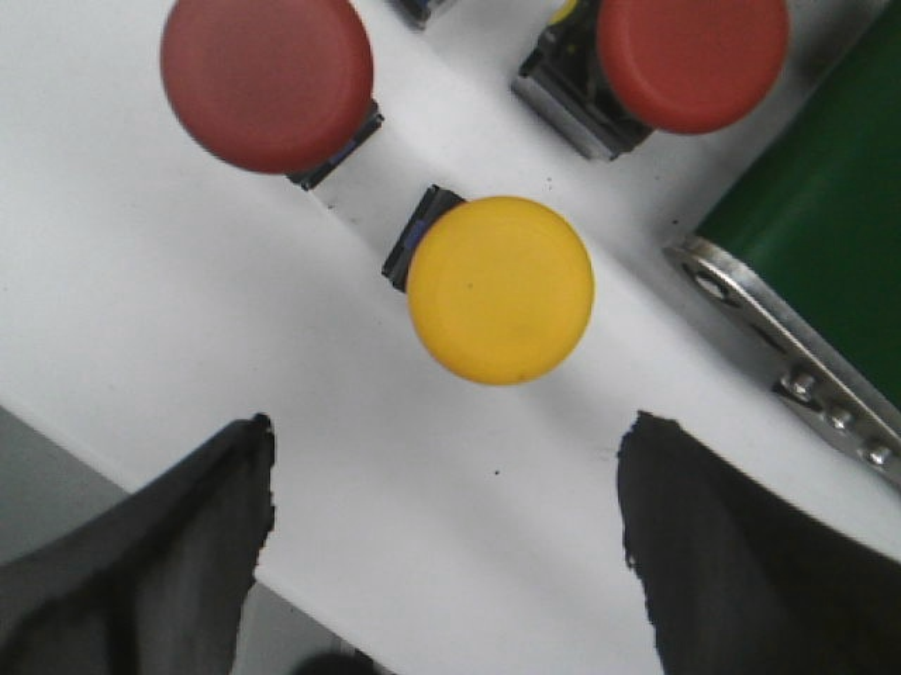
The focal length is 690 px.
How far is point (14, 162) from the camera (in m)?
0.191
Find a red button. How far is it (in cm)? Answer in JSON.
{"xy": [268, 78], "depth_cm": 12.6}
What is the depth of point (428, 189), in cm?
19.7
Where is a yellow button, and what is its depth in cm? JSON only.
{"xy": [501, 280], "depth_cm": 13.6}
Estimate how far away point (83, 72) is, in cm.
19.0
